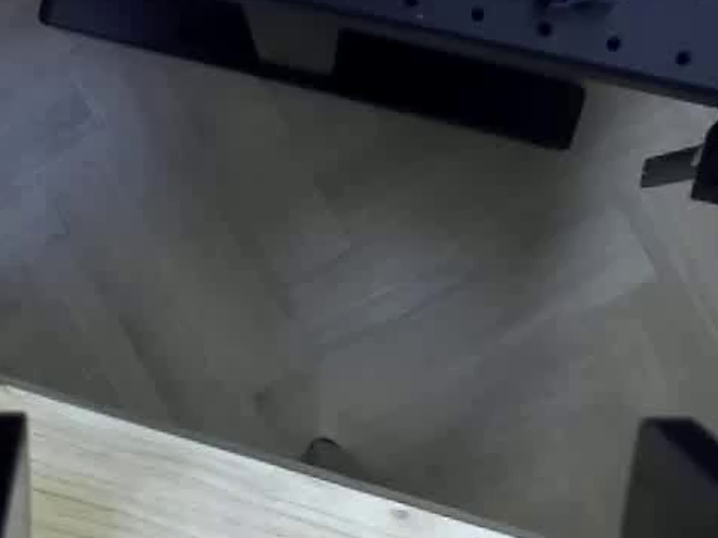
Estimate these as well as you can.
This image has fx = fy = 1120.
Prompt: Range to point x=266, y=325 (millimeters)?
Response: Around 1273 millimeters.

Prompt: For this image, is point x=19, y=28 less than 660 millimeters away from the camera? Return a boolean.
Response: false

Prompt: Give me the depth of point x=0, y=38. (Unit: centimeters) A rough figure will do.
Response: Approximately 125 centimeters.

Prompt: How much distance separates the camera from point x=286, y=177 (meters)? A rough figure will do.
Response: Estimated at 1.27 meters.

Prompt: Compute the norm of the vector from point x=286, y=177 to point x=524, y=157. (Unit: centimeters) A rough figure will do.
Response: approx 25 centimeters

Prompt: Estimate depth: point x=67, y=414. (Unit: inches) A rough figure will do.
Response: Depth: 24 inches.

